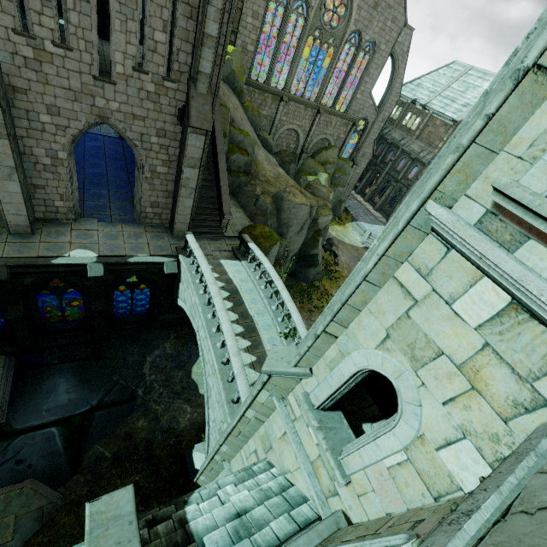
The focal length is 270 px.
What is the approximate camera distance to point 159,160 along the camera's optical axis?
42.4 ft

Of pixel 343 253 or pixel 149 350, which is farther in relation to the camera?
pixel 343 253

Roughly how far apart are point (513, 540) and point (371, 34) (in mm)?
37383

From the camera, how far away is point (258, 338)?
11719mm

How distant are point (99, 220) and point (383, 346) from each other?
15.1 metres

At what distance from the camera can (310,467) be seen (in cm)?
513

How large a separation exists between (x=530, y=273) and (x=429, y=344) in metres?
1.26

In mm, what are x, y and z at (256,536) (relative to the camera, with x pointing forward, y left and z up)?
(4562, 278, -4384)

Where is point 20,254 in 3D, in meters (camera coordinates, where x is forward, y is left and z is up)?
(11.11, 10.29, 0.78)

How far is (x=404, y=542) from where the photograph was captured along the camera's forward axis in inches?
87.0

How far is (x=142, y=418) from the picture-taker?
14.0 metres

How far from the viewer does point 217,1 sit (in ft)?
31.1

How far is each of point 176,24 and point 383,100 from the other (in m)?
31.5

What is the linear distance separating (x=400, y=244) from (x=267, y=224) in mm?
16394

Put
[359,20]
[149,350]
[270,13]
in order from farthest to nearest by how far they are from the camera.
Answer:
[270,13] → [359,20] → [149,350]

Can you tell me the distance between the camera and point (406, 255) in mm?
3332

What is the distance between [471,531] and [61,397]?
17529mm

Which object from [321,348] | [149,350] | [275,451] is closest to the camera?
[321,348]

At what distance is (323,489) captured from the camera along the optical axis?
491cm

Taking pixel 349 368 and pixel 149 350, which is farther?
pixel 149 350

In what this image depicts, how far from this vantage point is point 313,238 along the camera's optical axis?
77.3 feet

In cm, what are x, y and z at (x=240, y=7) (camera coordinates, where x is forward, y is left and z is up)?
(2216, 267, 2157)

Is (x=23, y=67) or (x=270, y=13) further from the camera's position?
(x=270, y=13)
